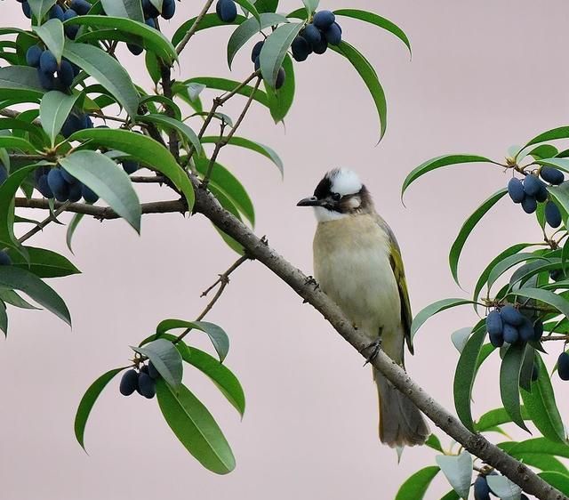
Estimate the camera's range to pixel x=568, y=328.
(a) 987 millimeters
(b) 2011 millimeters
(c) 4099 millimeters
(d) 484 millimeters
a
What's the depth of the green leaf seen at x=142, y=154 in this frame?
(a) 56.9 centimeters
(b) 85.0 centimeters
b
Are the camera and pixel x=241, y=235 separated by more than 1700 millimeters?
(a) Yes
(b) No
b
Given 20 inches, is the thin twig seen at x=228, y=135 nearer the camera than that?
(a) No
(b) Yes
a
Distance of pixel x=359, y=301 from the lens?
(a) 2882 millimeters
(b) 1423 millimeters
b
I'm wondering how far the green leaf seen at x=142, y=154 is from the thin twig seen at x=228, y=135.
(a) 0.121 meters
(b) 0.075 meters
a
